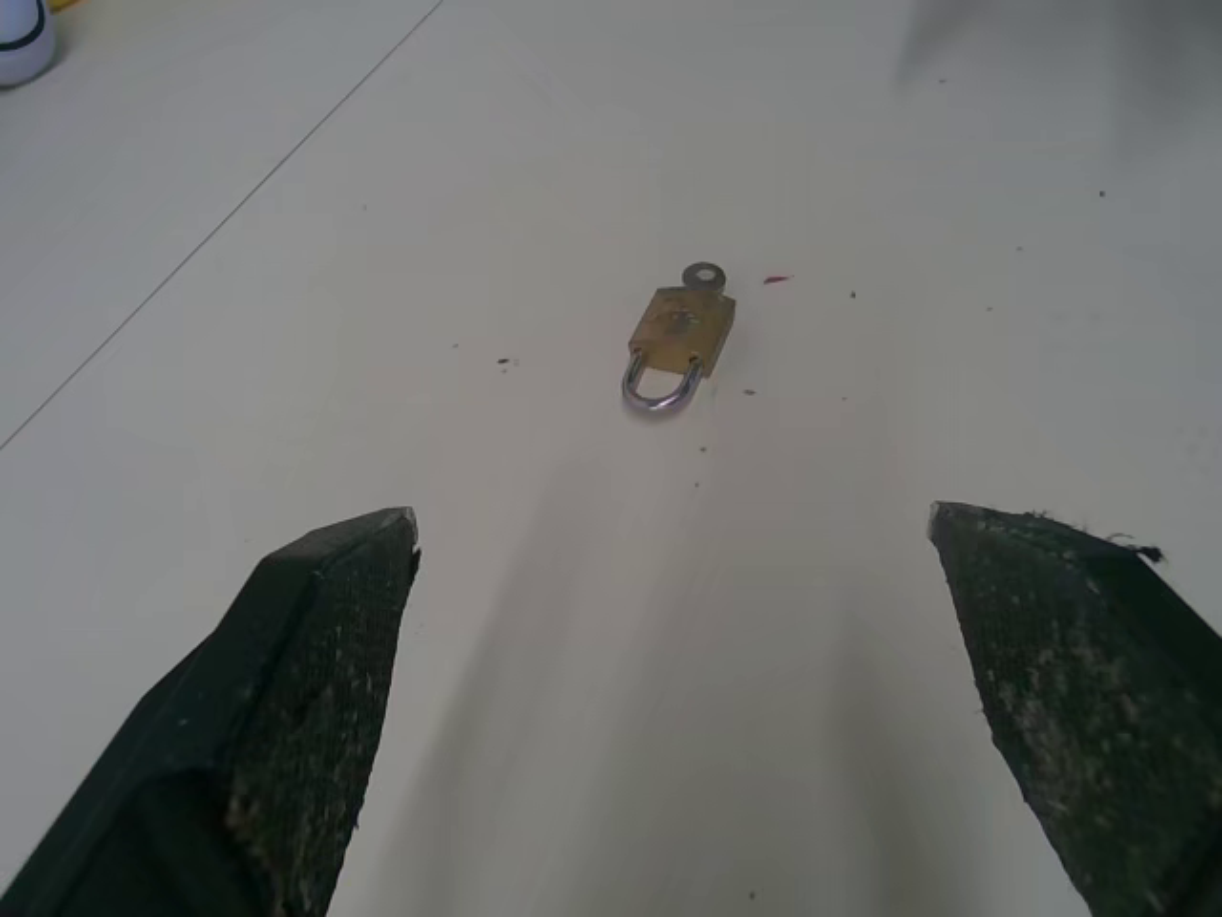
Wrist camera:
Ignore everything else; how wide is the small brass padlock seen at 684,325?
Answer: The small brass padlock seen at 684,325: about 0.023 m.
